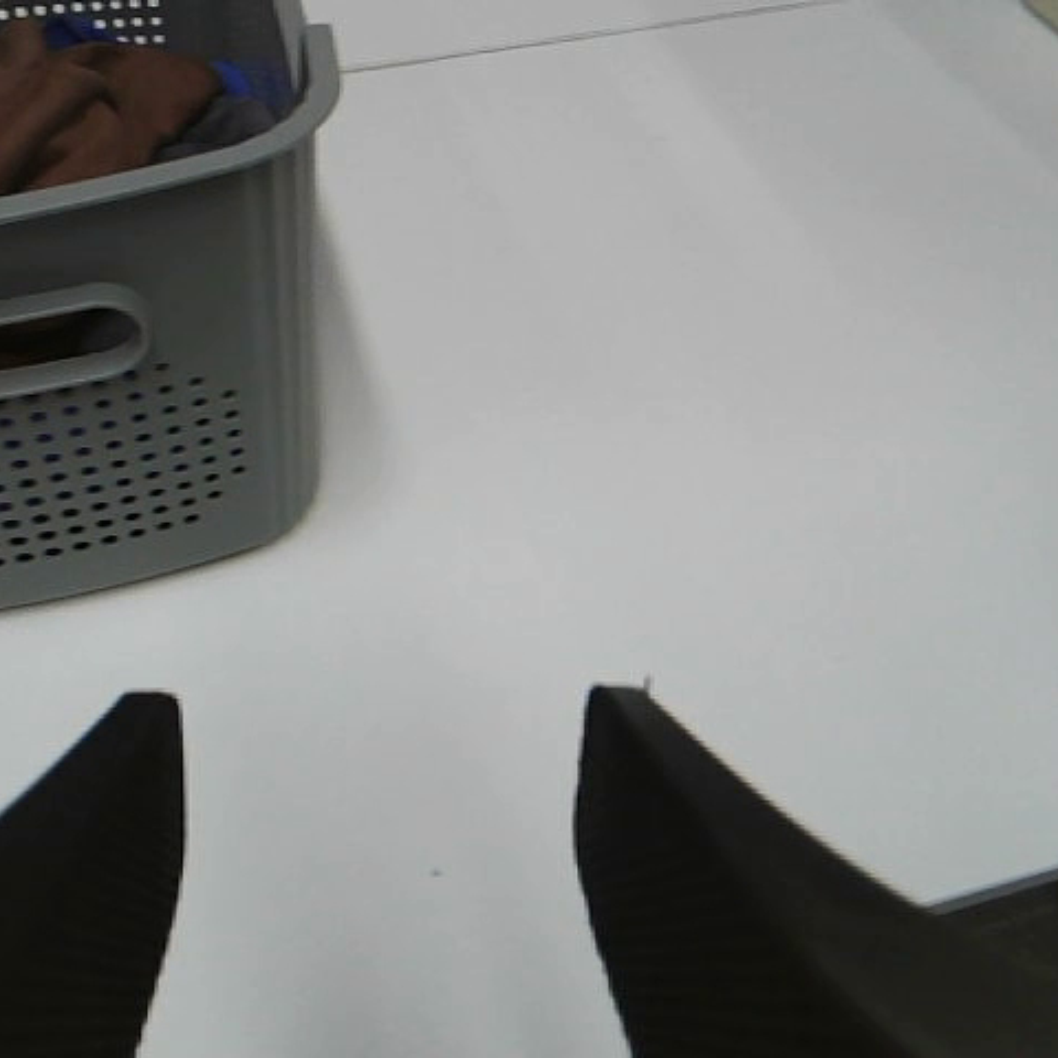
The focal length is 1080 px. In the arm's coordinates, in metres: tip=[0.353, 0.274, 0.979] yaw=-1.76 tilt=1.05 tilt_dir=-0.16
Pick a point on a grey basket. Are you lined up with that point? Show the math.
Grey basket: pixel (9, 472)
Where the gripper would land if lowered vertically: below the image
Offset right in the image ≈ -0.128 m
Offset up in the image ≈ 0.183 m
Image right, in the arm's axes = (cos(yaw), sin(yaw)) = (cos(-1.76), sin(-1.76)) = (-0.188, -0.982)
Image up, in the arm's axes = (-sin(yaw), cos(yaw)) = (0.982, -0.188)
Move = offset right × image right + offset up × image up = -0.128 × (-0.188, -0.982) + 0.183 × (0.982, -0.188) = (0.204, 0.091) m
Target = tip + move = (0.353, 0.274) + (0.204, 0.091) = (0.557, 0.365) m
Length of the move = √(0.204² + 0.091²) = 0.223 m
Lined up (within 0.02 m)? 0.223 ≥ 0.02, so no
